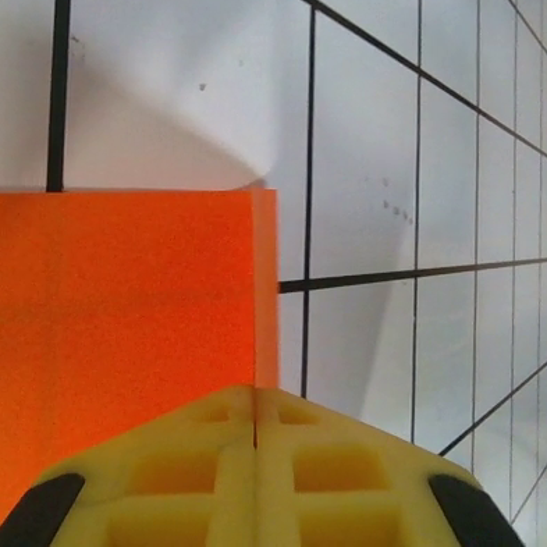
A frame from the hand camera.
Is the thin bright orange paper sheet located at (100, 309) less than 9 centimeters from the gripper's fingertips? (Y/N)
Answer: Y.
